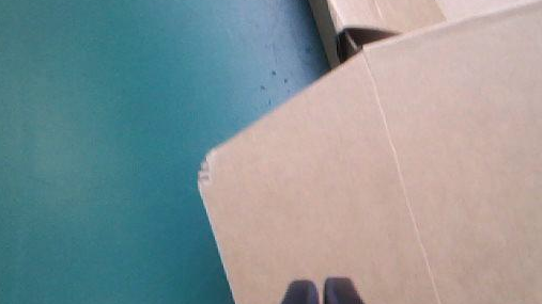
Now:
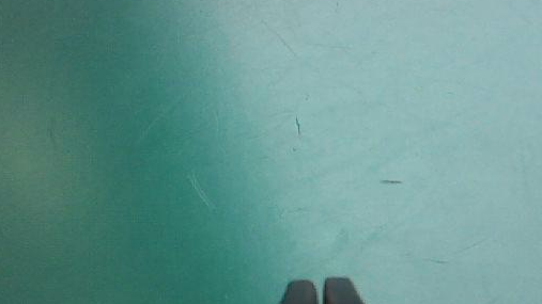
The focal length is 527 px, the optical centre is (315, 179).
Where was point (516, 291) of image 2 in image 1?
out of view
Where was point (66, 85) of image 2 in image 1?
[141, 245]
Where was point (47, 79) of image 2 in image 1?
[127, 240]
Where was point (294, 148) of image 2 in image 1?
hidden
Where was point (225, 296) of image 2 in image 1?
out of view
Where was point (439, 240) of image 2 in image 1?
out of view
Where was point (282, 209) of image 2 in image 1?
out of view
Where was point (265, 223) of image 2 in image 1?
out of view
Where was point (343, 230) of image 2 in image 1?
out of view
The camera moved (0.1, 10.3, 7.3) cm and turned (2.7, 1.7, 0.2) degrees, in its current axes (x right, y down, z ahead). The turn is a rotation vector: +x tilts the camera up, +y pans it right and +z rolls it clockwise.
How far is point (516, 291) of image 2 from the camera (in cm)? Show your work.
Same point in image 1: out of view, so can't triangulate
Depth ≈ 21.8 cm
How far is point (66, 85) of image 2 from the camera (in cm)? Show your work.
Same point in image 1: (141, 245)
Lens distortion: small
Without the rotation = (141, 245) rotated by (-2.7, -1.7, -0.2) degrees = (122, 272)
Shift in y = 272 - 85 = 187 px
Pixels from centre = 272 - 179 = 93 px
Depth = (focal length * move down - pixels from centre * move ahead) / shift = (527 * 10.3 - 93 * 7.3) / 187 = (5428.1 - 678.9) / 187 = 4749.2 / 187 = 25.4 cm
